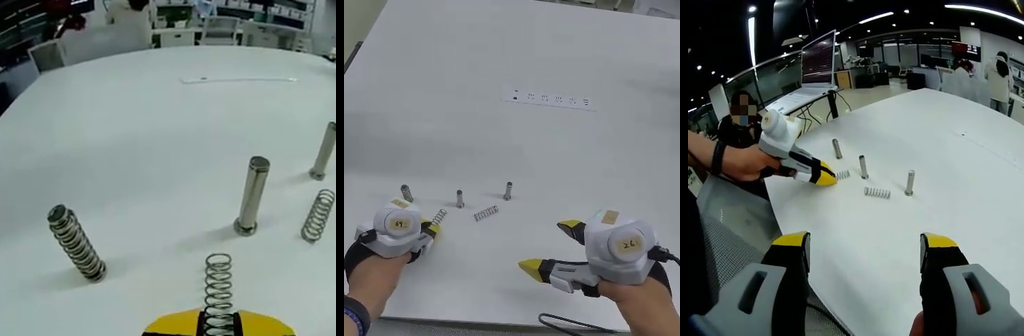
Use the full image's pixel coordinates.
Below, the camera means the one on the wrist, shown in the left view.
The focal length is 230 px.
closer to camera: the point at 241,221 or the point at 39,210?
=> the point at 241,221
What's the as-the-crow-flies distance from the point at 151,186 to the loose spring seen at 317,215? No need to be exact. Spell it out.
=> fourteen centimetres
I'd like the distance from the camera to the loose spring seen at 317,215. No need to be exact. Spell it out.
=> fifteen centimetres
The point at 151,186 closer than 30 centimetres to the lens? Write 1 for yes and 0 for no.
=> 1
